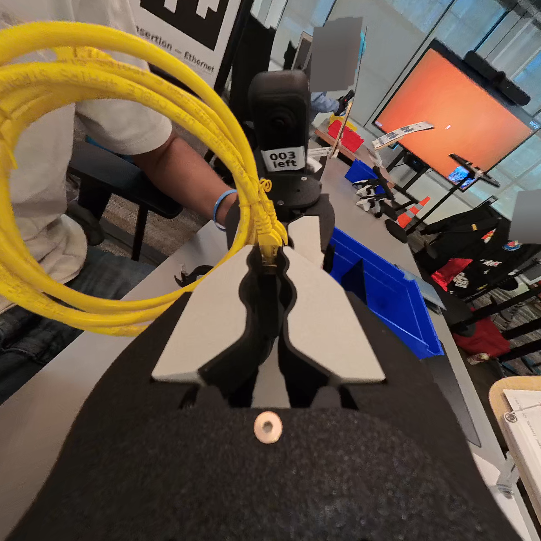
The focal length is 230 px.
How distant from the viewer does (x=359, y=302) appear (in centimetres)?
8.9

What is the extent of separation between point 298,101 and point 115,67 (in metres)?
0.116

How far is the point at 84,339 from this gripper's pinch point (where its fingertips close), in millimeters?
250

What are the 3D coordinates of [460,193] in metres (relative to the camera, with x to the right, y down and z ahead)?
(3.757, -1.515, 4.494)

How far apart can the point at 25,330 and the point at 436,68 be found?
13.733 ft

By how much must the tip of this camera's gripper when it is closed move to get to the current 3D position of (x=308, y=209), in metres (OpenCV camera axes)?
(0.034, -0.044, 0.060)

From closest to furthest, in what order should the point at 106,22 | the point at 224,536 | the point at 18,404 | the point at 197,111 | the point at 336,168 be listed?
the point at 224,536 < the point at 197,111 < the point at 18,404 < the point at 106,22 < the point at 336,168

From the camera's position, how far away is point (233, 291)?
9.3 cm

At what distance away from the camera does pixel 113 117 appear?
307 mm

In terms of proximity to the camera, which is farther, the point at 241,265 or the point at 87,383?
the point at 87,383

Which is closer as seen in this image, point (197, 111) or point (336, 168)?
point (197, 111)

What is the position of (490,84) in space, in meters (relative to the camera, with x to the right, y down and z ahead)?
(2.576, -2.183, 2.662)

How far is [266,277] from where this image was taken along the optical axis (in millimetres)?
138

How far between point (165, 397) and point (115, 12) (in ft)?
1.276

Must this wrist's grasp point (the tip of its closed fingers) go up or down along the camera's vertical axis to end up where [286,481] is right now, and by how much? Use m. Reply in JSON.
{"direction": "down", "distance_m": 0.049}

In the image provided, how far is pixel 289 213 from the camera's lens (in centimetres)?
20.8

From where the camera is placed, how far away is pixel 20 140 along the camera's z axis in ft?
0.735

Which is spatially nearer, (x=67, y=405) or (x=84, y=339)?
(x=67, y=405)

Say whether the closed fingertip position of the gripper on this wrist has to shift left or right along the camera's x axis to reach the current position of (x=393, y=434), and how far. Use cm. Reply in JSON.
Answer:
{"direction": "right", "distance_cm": 2.6}

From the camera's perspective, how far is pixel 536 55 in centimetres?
325.1

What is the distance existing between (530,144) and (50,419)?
6.403 m

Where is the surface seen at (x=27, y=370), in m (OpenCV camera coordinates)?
(-0.295, 0.121, 0.276)

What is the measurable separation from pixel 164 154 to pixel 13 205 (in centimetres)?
21.2

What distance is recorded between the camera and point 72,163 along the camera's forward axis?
1.287 ft

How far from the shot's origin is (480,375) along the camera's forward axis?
2.019m

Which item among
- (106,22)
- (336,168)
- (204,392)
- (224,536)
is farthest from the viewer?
(336,168)

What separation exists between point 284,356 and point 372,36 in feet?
17.845
